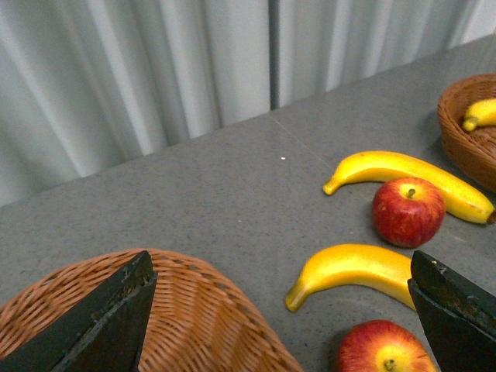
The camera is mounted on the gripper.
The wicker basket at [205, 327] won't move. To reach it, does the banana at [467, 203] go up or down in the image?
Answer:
down
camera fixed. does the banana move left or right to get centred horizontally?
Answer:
left
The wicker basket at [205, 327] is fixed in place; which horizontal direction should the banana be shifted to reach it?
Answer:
left
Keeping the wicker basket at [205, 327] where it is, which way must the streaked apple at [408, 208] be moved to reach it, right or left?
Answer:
left
